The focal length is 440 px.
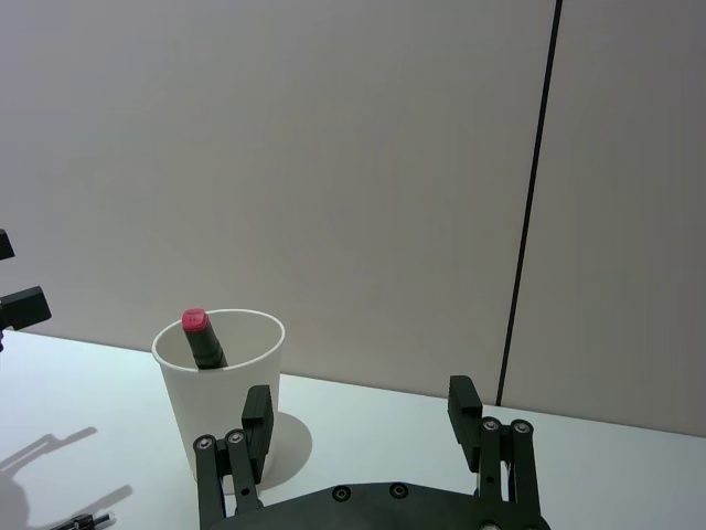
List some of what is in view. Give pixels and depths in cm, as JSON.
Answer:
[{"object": "cup", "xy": [199, 410], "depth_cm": 27.8}]

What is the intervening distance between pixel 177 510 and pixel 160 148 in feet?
1.014

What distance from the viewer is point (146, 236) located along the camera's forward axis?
1.489 ft

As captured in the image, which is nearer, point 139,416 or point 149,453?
point 149,453

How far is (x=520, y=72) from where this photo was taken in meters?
0.317

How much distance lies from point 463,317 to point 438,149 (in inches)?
6.20

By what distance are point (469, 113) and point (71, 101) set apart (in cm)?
36.8

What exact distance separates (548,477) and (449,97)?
307 millimetres

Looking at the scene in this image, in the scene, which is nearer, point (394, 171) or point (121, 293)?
point (394, 171)

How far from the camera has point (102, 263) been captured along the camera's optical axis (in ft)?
1.580

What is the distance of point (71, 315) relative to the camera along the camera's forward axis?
52.4 cm

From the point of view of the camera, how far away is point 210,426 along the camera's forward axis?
282mm

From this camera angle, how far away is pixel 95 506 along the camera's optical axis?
12.23 inches

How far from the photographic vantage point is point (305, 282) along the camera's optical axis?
1.418 feet

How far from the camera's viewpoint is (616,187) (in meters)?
0.332

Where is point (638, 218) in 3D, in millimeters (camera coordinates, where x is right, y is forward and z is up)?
(225, 337, 37)

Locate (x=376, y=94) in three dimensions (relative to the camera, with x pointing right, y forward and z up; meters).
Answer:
(0.021, 0.346, 0.137)

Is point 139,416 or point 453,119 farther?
point 139,416
